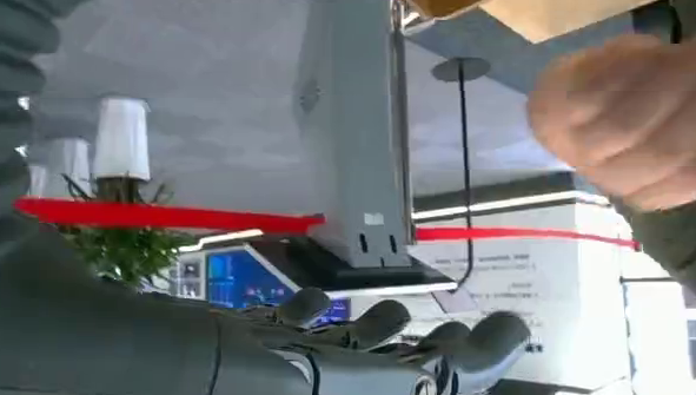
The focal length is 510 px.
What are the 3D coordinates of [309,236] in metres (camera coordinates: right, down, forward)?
(-0.104, 0.106, 1.386)

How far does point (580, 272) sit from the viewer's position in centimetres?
450.0

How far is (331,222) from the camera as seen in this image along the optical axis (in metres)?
1.297

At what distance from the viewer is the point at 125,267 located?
2733mm

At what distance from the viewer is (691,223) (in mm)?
586

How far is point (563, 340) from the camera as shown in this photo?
4.527 m

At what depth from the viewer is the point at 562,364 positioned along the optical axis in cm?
451.3

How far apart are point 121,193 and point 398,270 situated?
1970mm

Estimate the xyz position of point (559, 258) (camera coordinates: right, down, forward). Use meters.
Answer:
(1.980, 0.572, 4.658)

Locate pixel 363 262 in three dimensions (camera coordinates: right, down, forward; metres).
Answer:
(0.038, 0.156, 1.228)

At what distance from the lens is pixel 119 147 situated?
2.716 metres

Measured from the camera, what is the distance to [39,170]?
11.428 ft

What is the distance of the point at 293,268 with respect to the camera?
46.77 inches
